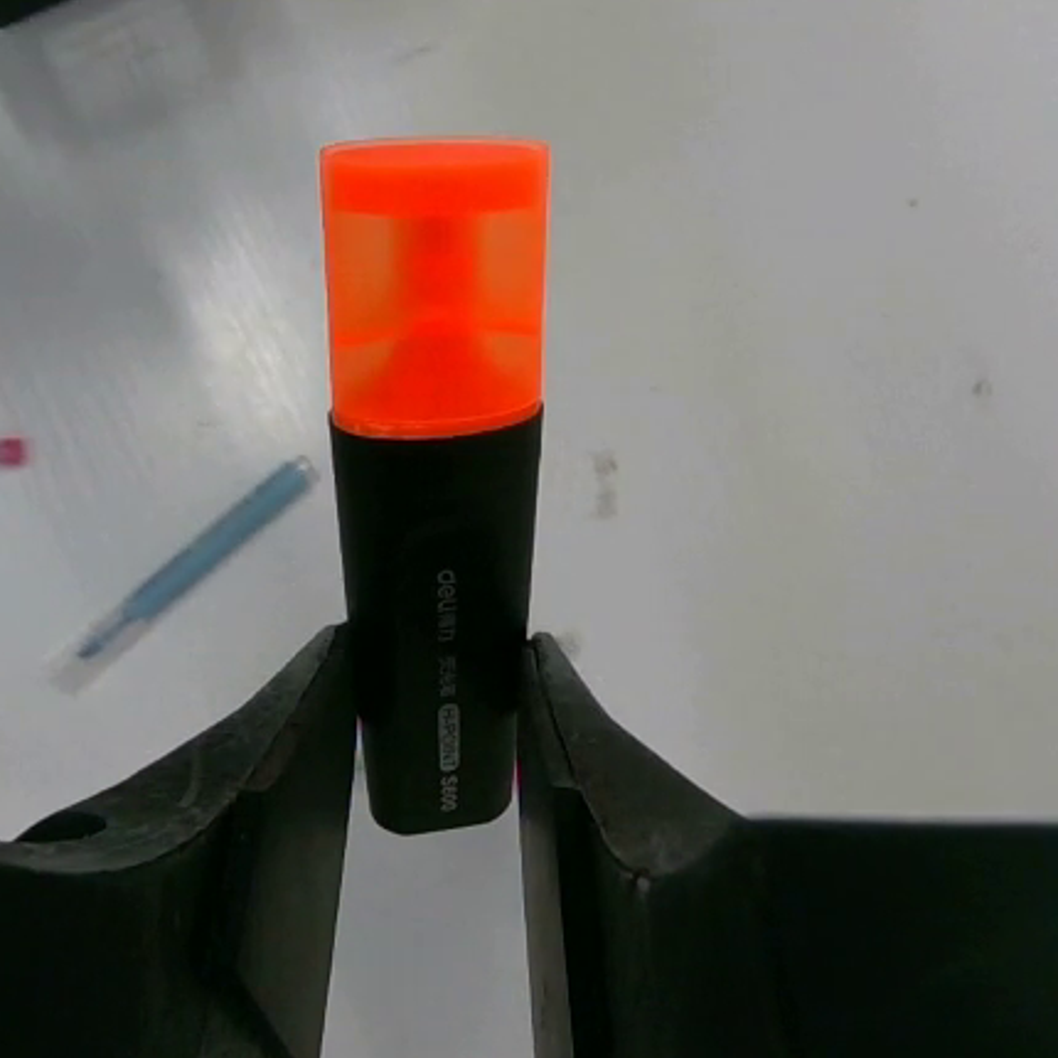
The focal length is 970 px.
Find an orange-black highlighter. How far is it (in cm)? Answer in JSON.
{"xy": [434, 225], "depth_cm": 10.6}
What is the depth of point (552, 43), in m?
0.363
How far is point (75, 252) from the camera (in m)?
0.338
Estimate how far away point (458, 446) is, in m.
0.119
